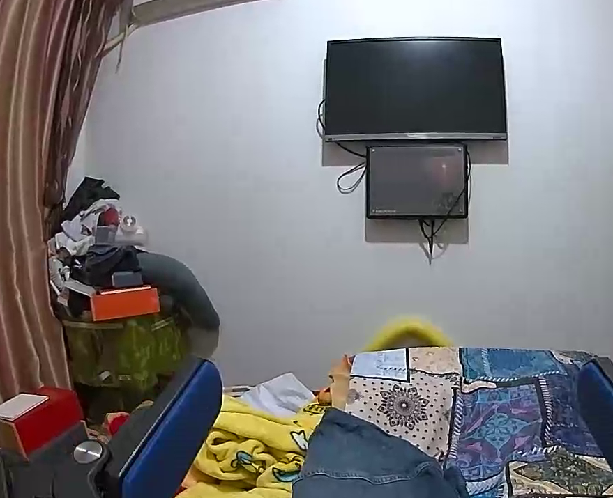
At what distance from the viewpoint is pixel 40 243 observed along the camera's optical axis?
161.1 cm

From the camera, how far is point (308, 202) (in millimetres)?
1773

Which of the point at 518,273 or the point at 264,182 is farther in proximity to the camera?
the point at 264,182

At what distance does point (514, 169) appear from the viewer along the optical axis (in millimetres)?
1550

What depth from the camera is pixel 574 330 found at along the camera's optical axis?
5.020ft

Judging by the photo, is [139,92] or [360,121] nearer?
[360,121]

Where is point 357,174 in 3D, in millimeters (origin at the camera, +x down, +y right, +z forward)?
(-304, 203, 1714)

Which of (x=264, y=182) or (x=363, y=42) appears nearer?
(x=363, y=42)

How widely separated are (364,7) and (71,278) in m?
1.728

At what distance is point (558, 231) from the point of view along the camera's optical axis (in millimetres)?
1520

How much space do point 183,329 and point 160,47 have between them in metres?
1.366

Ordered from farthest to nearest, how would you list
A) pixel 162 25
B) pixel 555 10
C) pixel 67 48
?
pixel 162 25
pixel 67 48
pixel 555 10

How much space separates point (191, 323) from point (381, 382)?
123.3 cm

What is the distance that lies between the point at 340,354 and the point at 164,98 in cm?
144.5

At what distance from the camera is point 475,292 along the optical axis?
1629mm

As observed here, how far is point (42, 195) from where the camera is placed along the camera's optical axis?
1718mm

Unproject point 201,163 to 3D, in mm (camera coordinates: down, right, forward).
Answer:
(-380, -485, 1883)

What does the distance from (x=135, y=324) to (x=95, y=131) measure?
1.133 metres

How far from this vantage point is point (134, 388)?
5.006 ft

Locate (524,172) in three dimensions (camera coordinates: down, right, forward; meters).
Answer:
(-0.313, 0.869, 1.540)

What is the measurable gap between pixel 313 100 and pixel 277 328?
98.5 centimetres

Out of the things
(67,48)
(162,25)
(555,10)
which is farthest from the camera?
(162,25)

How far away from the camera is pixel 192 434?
0.392 ft
